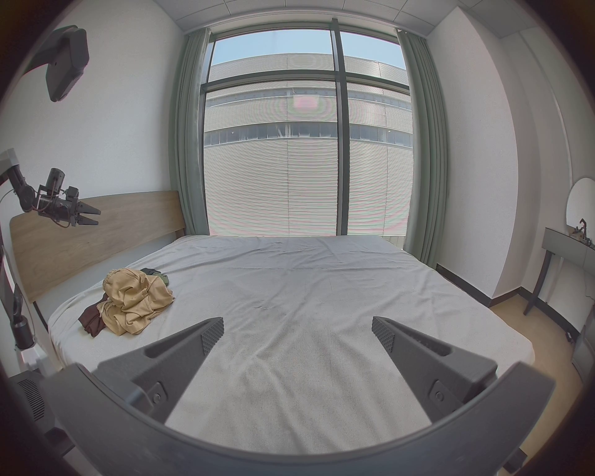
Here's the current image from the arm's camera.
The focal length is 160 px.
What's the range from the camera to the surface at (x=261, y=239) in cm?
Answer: about 138 centimeters
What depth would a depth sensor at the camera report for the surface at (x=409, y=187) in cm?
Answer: about 139 centimeters
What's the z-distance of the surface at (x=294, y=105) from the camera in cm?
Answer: about 133 centimeters
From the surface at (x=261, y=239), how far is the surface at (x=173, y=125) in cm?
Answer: about 151 centimeters
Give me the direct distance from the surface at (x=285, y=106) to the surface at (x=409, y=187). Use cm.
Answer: about 150 centimeters
